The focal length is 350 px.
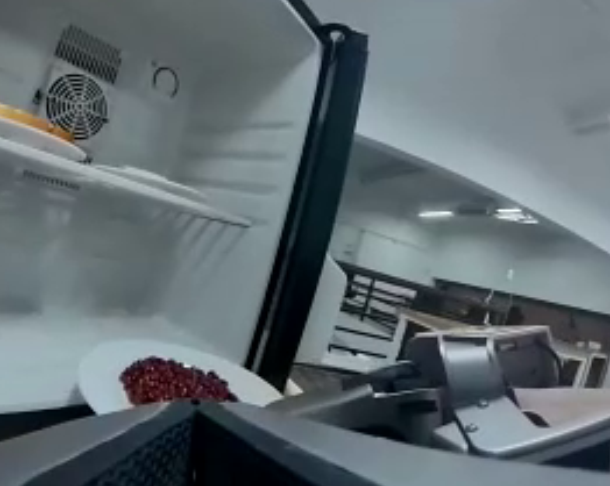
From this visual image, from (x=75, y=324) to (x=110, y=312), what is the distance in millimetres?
82

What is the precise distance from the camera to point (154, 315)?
1.538ft

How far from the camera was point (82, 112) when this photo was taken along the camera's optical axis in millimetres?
345

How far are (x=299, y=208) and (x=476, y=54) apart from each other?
364.0cm

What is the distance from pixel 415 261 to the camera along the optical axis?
4921 millimetres

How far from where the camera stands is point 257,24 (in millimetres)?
378

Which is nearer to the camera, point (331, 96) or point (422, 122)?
point (331, 96)

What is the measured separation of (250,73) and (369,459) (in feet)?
1.564

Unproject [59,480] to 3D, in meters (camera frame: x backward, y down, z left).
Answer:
(-0.052, 0.050, 0.046)

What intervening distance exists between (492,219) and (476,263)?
0.625m

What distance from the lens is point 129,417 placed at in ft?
0.281

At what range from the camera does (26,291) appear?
0.334m

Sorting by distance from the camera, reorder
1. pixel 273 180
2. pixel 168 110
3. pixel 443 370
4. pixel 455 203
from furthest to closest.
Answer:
pixel 455 203 → pixel 168 110 → pixel 273 180 → pixel 443 370

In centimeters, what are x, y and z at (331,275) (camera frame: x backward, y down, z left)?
(-46.0, 4.1, -3.4)

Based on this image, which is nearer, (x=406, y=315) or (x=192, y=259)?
(x=192, y=259)

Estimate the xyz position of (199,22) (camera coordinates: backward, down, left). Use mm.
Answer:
(-377, -274, 115)

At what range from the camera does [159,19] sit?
0.375m

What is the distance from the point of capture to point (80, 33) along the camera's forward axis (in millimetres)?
330

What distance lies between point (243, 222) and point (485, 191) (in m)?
4.186

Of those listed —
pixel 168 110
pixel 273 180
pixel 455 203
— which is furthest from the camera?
pixel 455 203

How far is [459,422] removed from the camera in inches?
6.23

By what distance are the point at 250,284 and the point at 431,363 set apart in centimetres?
25.4
